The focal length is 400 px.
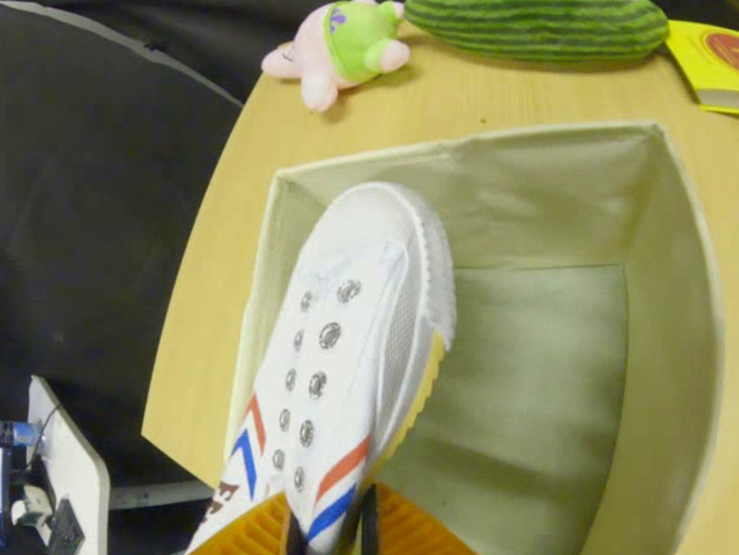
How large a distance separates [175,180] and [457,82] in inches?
30.19

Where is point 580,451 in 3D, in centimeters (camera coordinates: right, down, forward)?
(15.4, 13.1, 22.9)

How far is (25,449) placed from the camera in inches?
25.96

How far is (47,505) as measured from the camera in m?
0.570

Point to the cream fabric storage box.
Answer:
(673, 292)

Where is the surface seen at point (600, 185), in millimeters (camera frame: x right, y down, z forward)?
(119, -60, 179)

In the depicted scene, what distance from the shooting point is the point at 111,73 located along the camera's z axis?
0.659 meters

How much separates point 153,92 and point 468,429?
3.268 ft

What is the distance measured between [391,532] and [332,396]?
0.160 feet

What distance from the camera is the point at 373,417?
0.333 ft

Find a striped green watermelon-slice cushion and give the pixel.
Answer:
[539,16]

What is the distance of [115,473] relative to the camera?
89.7cm

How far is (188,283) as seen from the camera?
0.521m

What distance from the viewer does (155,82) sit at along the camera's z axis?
75.3cm

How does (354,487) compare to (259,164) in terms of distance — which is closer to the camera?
(354,487)

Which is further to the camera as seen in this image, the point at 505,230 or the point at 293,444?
the point at 505,230

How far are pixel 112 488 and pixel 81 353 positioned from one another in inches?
17.76

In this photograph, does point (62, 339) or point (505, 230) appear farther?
point (62, 339)

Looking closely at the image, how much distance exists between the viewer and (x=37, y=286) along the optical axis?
0.717 meters
